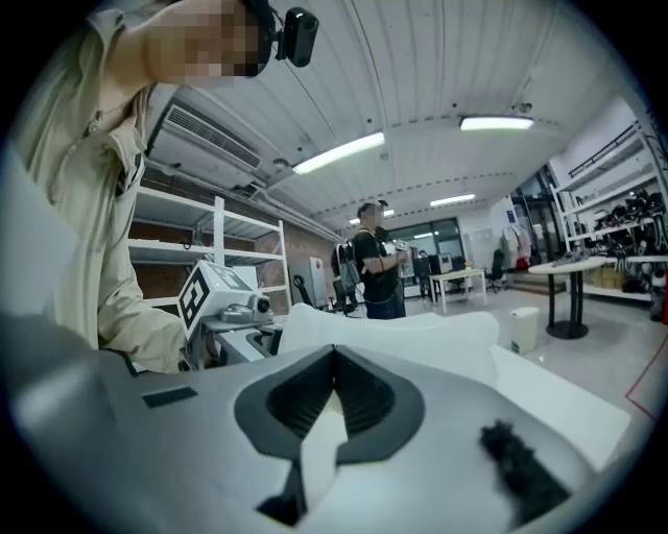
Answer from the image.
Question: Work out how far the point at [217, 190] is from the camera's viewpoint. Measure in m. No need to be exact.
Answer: ~1.76 metres

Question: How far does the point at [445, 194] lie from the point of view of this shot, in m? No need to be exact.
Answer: ~3.27 metres

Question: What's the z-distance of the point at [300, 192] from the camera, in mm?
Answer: ~2967 millimetres

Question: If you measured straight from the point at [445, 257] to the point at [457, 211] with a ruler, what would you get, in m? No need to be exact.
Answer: ~2.21 metres

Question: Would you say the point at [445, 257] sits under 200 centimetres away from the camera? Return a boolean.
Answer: false

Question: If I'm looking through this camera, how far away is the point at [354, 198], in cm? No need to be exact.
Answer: ~356 centimetres

